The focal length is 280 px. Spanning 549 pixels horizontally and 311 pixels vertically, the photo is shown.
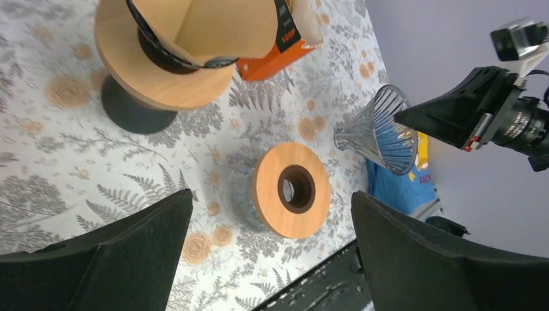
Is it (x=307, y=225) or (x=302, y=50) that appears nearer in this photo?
(x=307, y=225)

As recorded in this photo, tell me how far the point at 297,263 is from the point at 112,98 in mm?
358

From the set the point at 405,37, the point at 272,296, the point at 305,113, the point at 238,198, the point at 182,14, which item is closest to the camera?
the point at 182,14

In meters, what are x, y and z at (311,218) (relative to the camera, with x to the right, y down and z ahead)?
(0.044, 0.075, 0.352)

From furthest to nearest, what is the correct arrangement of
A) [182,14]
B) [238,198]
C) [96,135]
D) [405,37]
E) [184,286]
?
[405,37]
[238,198]
[184,286]
[96,135]
[182,14]

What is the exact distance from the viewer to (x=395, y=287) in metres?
0.094

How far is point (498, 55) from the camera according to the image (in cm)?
34.8

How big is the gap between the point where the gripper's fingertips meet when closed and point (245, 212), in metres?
0.247

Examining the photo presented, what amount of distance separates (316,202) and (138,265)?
0.950 feet

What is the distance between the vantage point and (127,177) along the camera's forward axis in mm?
331

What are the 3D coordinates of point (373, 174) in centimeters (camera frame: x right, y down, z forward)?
(21.2, 3.5, 60.4)

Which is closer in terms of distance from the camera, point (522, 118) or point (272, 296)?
point (522, 118)

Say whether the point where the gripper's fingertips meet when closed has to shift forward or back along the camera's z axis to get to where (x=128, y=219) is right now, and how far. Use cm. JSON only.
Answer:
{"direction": "back", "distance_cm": 5.2}

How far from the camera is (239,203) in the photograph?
0.391 meters

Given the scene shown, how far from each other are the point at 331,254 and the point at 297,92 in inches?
12.21

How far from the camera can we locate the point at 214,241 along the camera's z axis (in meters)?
0.381

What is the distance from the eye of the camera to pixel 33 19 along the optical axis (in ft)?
1.000

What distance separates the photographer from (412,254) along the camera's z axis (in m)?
0.083

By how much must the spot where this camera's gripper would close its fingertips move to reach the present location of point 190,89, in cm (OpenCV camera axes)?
(-7.4, -7.9, 9.6)

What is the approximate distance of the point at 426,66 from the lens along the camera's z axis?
0.746 m

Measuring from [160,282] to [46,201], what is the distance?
258mm

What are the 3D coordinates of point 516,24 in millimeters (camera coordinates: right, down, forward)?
(274, -153, 315)

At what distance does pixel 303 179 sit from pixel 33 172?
0.968 feet

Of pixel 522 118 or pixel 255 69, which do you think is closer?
pixel 522 118

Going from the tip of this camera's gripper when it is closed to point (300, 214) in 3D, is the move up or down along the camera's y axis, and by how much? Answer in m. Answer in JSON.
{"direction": "down", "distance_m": 0.050}

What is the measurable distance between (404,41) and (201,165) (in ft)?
2.261

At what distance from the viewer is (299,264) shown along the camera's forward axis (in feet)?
1.512
